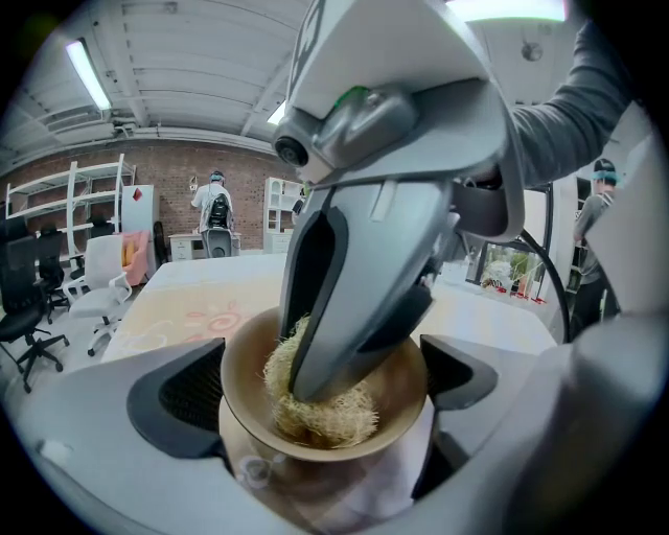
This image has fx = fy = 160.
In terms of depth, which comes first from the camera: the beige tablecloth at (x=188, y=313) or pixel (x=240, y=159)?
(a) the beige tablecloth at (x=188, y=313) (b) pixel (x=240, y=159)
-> a
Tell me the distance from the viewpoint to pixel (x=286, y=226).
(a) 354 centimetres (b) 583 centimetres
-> a
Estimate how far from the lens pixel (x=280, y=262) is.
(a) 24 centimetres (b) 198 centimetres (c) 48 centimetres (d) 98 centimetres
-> c
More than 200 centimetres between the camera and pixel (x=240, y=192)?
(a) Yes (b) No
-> a
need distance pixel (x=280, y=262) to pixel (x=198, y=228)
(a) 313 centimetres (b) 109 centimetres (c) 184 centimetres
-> a
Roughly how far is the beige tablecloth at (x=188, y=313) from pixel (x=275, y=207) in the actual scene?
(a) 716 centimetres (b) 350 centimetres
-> b
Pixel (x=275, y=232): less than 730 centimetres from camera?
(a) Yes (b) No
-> a
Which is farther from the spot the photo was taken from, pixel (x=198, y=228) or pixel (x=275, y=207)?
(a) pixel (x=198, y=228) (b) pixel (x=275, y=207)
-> b
